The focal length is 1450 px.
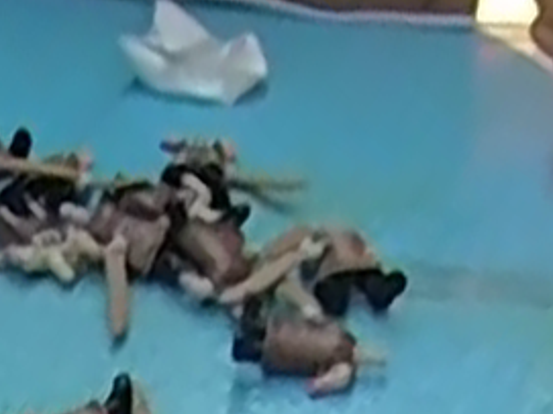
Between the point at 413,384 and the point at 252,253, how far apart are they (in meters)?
0.092

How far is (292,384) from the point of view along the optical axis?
0.568 metres

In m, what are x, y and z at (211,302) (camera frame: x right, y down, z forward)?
(-0.027, 0.040, 0.602)

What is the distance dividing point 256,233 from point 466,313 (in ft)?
0.359

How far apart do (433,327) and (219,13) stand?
281mm

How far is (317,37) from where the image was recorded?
0.822m

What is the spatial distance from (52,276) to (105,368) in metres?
0.064

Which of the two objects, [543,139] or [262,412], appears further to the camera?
[543,139]

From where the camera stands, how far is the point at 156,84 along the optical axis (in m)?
0.771

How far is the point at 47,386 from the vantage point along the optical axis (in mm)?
570

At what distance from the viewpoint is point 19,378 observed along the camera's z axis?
57.1 cm

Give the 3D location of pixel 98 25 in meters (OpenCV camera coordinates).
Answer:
(-0.097, -0.100, 0.795)

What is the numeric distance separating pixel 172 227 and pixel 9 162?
0.291ft

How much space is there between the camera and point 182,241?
623mm

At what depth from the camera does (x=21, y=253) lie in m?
0.623

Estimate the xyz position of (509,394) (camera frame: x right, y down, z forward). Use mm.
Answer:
(90, 73, 569)

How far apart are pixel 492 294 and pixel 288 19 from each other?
25.5 cm

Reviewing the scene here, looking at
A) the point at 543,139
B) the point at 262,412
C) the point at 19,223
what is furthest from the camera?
the point at 543,139

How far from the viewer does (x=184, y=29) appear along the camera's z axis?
2.583 ft

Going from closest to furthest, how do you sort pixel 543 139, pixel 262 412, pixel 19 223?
pixel 262 412
pixel 19 223
pixel 543 139

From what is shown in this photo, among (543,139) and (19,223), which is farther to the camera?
(543,139)

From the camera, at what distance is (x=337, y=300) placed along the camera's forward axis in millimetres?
620
